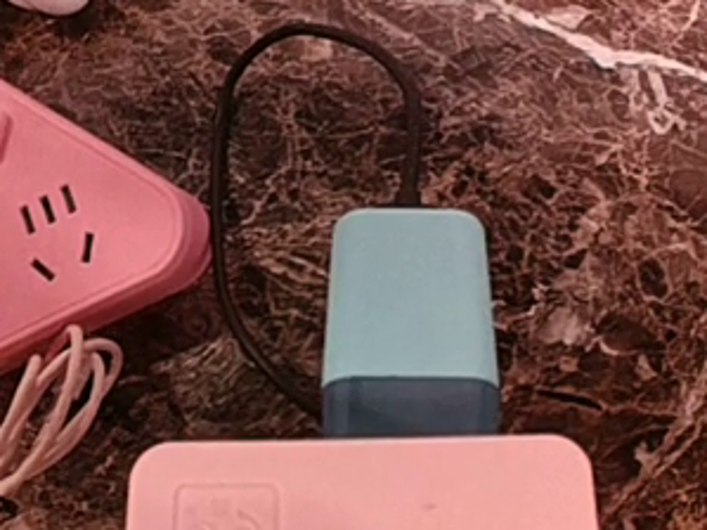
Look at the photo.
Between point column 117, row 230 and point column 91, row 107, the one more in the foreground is point column 117, row 230.
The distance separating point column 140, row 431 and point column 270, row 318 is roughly 4.8 cm.
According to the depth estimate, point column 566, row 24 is 23.3 cm from the camera.
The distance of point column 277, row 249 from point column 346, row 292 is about 10.0 cm.
